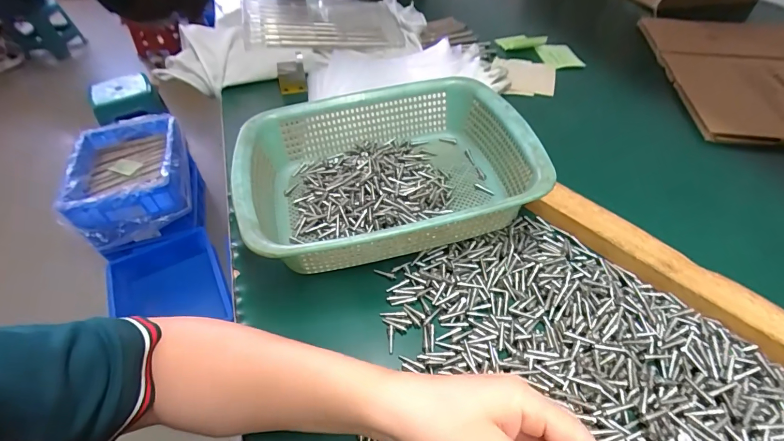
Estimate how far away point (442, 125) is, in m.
0.377
